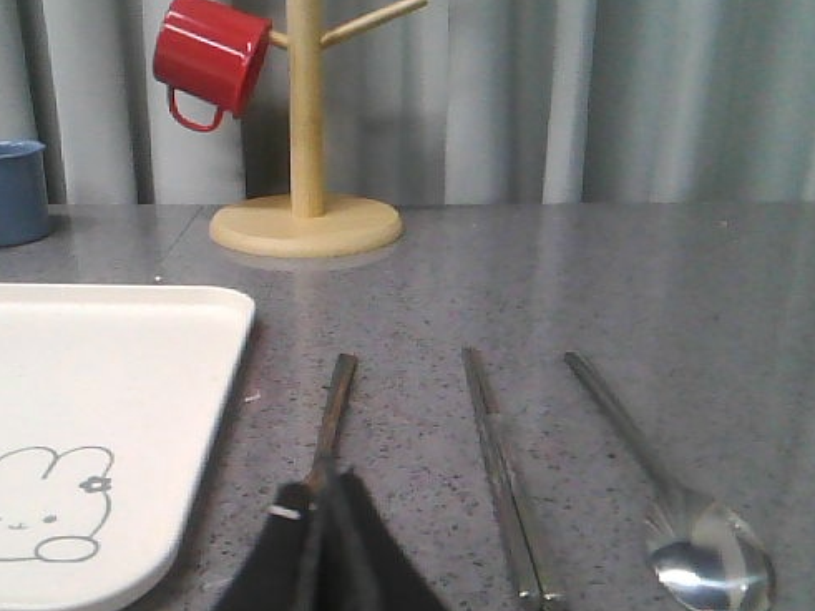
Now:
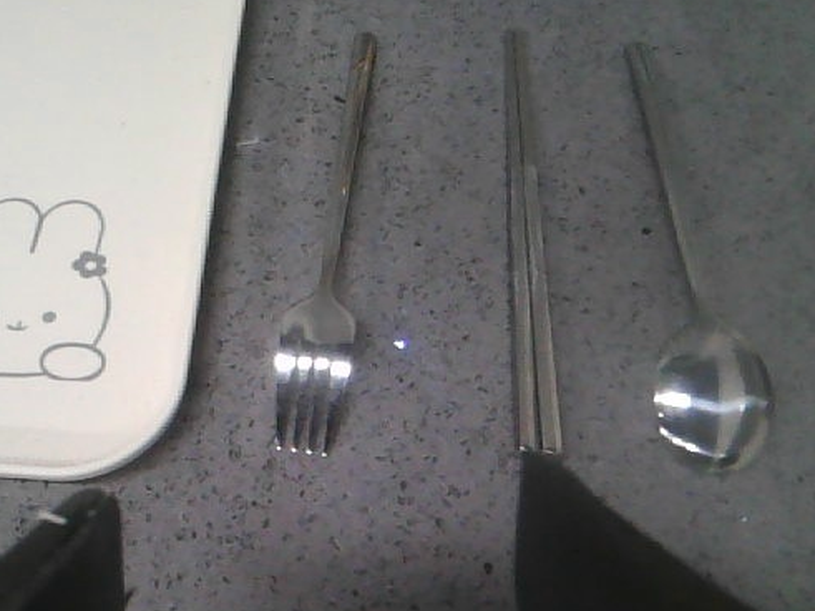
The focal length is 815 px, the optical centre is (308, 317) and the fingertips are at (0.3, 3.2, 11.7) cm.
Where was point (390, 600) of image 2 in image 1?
out of view
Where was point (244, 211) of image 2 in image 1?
[242, 452]
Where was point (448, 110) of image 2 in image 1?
[421, 391]
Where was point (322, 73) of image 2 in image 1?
[312, 375]
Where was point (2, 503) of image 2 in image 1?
out of view
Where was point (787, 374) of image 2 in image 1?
[779, 546]
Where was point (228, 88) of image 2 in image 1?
[230, 380]
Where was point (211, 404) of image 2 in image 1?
[201, 581]
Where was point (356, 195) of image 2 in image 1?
[343, 438]
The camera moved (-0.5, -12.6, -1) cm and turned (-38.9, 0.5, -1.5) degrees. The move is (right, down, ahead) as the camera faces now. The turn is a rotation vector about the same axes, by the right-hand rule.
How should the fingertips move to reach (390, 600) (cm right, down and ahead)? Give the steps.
Same point in image 1: out of view, so can't triangulate
Estimated depth ≈ 23.2 cm
Right of the camera = (x − centre x) × depth / focal length = (390 − 308) × 23.2 / 815 = 2.3 cm
Down from the camera = (y − centre y) × depth / focal length = (600 − 317) × 23.2 / 815 = 8.1 cm
From the fingertips = (right, down, depth) − fingertips = (2.3, 8.1, 23.2) − (0.3, 3.2, 11.7) = (2.0, 4.9, 11.5) cm
Between the fingers? no
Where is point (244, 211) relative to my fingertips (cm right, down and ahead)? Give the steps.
Same point in image 1: (242, 452)
Lens distortion: small
Without the rotation = (242, 452) rotated by (38.9, -0.5, 1.5) degrees = (229, -146)
Shift in y = -146 − 211 = -357 px
Pixels from centre = -146 − 317 = -463 px
Depth = (focal length × move down − pixels from centre × move ahead) / shift = (815 × (-12.6) − (-463) × (-1)) / (-357) = (-10269 − 463) / (-357) = -10732 / (-357) = 30.1 cm
Right of the camera = (x − centre x) × depth / focal length = (244 − 308) × 30.1 / 815 = -2.4 cm
Down from the camera = (y − centre y) × depth / focal length = (211 − 317) × 30.1 / 815 = -3.9 cm
From the fingertips = (right, down, depth) − fingertips = (-2.4, -3.9, 30.1) − (0.3, 3.2, 11.7) = (-2.7, -7.1, 18.4) cm
Between the fingers? no
